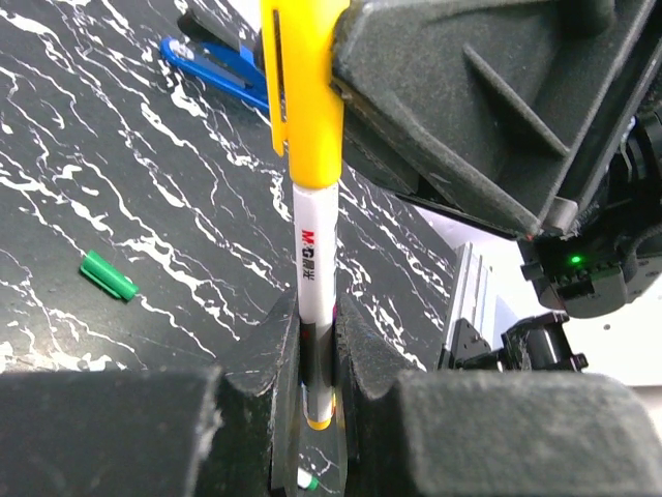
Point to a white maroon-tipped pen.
I can't see the white maroon-tipped pen here.
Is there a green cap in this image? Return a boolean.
true
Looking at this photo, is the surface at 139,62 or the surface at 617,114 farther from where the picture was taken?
the surface at 139,62
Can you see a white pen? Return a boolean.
true
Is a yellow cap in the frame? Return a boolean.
true
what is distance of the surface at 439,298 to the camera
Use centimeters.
About 57.1 cm.
